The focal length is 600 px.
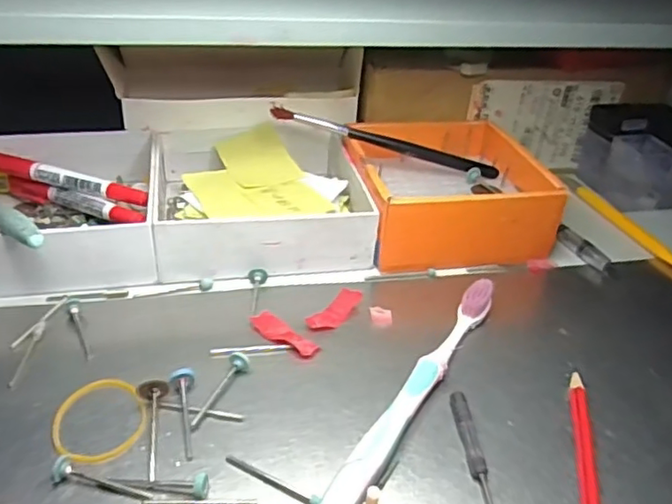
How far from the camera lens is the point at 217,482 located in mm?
242

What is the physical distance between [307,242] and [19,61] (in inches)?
13.62

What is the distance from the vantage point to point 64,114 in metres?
0.56

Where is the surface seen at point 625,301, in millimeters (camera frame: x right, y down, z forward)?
(179, 30, 373)

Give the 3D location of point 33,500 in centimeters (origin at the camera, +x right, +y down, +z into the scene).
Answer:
(-11.6, 9.5, 23.2)

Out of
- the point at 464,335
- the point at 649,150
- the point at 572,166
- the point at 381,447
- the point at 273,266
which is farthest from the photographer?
the point at 572,166

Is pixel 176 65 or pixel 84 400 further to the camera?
pixel 176 65

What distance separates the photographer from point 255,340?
0.31 m

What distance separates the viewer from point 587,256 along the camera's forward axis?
397 millimetres

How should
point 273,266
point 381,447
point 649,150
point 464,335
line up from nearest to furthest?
point 381,447 → point 464,335 → point 273,266 → point 649,150

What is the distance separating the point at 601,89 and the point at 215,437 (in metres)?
0.40

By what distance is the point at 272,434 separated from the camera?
0.27 metres

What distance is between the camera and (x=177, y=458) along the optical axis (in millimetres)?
250

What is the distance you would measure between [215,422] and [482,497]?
0.385ft

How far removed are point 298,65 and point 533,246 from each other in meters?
0.25

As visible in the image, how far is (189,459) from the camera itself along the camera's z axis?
9.89 inches

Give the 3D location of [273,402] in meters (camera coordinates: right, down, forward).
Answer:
(-0.029, 0.070, 0.281)

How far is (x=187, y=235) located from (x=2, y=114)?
30.7 centimetres

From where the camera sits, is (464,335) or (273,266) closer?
(464,335)

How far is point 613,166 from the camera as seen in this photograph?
469 mm

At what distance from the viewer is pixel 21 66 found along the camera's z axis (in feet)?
1.73

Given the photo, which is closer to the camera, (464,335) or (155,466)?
(155,466)

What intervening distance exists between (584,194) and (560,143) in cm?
5.1
